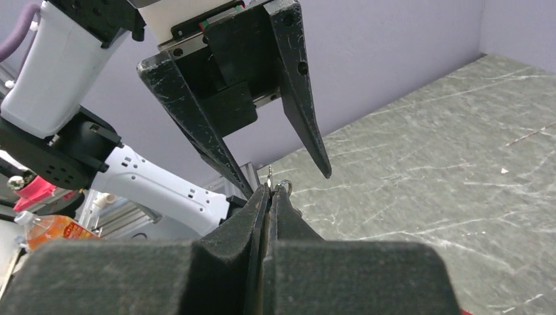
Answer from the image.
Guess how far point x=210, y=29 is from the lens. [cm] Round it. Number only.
17
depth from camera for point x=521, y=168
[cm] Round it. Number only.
50
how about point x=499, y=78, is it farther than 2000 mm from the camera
No.
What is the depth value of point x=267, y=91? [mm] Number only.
230
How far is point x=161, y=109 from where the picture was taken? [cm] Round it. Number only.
66
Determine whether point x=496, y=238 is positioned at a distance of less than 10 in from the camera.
No.
